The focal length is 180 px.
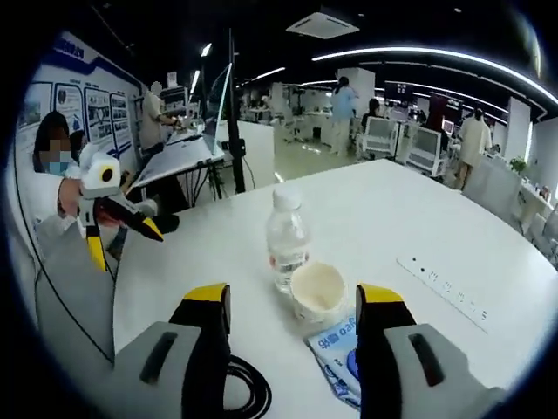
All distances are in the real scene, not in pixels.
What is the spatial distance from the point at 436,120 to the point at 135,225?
3032 millimetres

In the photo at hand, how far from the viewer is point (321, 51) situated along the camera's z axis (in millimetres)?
3651

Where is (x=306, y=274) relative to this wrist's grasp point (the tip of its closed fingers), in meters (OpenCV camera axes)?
(0.011, 0.037, 0.098)

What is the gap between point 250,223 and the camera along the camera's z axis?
1.456 feet

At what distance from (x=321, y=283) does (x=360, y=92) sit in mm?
5501

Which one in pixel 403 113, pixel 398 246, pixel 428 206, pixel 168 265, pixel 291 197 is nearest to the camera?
pixel 291 197

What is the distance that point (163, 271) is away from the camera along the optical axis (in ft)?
0.965

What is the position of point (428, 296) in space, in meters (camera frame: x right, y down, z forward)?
(0.254, 0.169, 0.232)

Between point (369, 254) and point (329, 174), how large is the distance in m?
0.423

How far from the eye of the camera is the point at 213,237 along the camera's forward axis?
15.50 inches

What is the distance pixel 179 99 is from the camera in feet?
11.270

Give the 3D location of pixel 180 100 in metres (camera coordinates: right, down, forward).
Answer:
(-2.710, -2.547, 3.454)

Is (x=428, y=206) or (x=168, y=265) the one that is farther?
(x=428, y=206)

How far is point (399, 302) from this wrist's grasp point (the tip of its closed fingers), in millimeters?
72

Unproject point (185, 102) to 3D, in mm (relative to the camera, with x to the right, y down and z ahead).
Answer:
(-2582, -2506, 3535)

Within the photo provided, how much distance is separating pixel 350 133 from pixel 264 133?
6.971 ft

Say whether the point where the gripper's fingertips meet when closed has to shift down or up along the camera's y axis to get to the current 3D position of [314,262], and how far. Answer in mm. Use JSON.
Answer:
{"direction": "down", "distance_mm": 23}

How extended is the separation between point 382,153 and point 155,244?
2952 millimetres

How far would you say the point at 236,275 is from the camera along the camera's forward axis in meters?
0.308

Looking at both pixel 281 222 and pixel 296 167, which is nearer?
pixel 281 222

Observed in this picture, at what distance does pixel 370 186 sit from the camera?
0.611 metres

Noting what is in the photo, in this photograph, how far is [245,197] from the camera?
0.553 metres

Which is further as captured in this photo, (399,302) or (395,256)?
(395,256)

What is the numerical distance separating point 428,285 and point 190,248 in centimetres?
50.1

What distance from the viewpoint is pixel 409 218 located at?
1.440ft

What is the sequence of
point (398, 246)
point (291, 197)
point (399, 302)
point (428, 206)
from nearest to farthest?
point (399, 302) → point (291, 197) → point (398, 246) → point (428, 206)

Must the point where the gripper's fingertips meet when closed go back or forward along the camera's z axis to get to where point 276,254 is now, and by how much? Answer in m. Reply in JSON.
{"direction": "forward", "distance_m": 0.096}
